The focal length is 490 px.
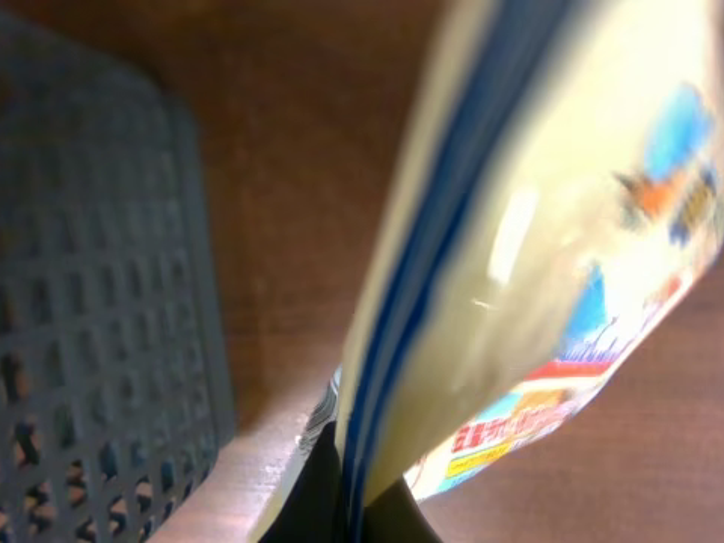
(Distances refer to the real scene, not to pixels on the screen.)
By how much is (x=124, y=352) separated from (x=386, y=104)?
9.42 inches

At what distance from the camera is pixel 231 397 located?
1.434ft

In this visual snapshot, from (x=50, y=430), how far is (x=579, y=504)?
329mm

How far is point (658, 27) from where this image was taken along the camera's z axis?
0.866ft

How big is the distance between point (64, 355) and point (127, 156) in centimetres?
14.0

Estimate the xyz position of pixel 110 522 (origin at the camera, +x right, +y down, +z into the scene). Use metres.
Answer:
(-0.153, 0.153, 0.293)

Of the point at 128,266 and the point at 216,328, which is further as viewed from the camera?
the point at 216,328

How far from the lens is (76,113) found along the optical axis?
0.297 meters

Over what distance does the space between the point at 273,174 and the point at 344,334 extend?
0.137 m

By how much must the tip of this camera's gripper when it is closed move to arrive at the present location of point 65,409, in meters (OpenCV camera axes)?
(-0.164, 0.043, 0.175)

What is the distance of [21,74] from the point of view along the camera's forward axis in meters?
0.268

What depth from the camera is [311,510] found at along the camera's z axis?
0.202 ft

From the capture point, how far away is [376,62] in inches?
13.15

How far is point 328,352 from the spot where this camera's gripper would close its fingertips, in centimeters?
29.8

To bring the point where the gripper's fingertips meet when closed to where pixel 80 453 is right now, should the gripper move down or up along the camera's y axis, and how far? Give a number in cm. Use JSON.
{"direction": "down", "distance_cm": 7.0}

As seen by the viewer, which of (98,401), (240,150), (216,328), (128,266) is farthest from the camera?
(216,328)

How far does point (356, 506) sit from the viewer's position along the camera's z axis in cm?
6.5

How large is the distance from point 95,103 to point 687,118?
1.157 ft

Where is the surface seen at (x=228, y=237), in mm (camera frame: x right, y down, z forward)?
(-113, -29, 413)

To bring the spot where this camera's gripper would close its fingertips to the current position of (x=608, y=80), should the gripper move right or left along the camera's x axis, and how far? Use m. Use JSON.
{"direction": "right", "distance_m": 0.142}

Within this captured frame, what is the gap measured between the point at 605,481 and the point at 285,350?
0.820 feet

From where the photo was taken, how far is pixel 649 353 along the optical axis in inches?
11.60

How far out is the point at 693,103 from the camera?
264 millimetres

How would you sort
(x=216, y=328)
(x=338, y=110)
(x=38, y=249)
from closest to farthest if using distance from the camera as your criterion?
(x=38, y=249), (x=338, y=110), (x=216, y=328)

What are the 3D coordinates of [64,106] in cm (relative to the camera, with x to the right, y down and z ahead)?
(-17.9, -9.9, 29.0)

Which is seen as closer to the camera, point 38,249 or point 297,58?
point 38,249

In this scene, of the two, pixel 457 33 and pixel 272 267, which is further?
pixel 272 267
